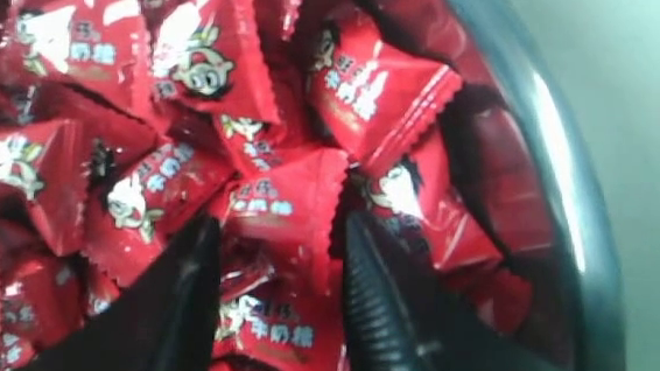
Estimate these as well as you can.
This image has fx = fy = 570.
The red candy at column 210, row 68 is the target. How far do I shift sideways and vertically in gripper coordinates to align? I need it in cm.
1.5 centimetres to the left, 3.6 centimetres up.
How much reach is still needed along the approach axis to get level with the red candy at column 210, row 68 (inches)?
Roughly 0.5 inches.
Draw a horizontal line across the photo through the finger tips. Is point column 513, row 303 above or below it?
Below.
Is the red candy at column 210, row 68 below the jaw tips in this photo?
No.
